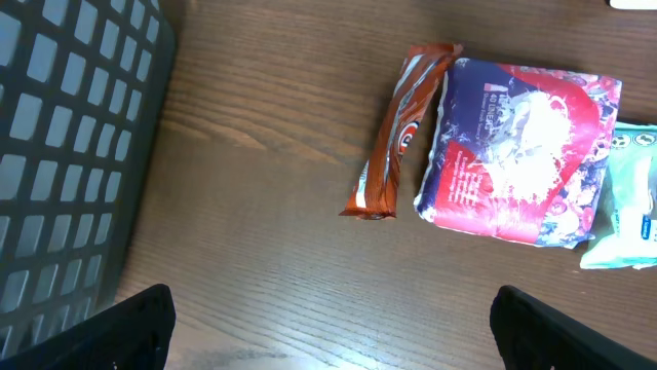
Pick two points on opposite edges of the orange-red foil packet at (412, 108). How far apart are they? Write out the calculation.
Actual size ≈ 16.7 cm
Edges: (366, 218), (439, 45)
Apparent size = sqrt((439 - 366)^2 + (218 - 45)^2) = 188 px
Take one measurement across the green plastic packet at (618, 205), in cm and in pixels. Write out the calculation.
Actual size ≈ 11.5 cm
Edges: (618, 122), (618, 267)
Apparent size = 267 - 122 = 145 px
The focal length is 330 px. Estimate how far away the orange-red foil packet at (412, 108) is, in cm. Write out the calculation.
Depth = focal length * actual size / apparent size = 330 * 16.7 / 188 = 29.3 cm
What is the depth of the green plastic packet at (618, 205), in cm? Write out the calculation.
Depth = focal length * actual size / apparent size = 330 * 11.5 / 145 = 26.2 cm
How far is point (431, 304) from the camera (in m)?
0.30
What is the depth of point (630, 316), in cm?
27.6
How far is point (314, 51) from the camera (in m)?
0.33
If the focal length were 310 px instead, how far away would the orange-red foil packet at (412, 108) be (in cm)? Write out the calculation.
Depth = focal length * actual size / apparent size = 310 * 16.7 / 188 = 27.5 cm
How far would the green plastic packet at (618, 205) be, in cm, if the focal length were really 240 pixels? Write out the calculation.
Depth = focal length * actual size / apparent size = 240 * 11.5 / 145 = 19.0 cm
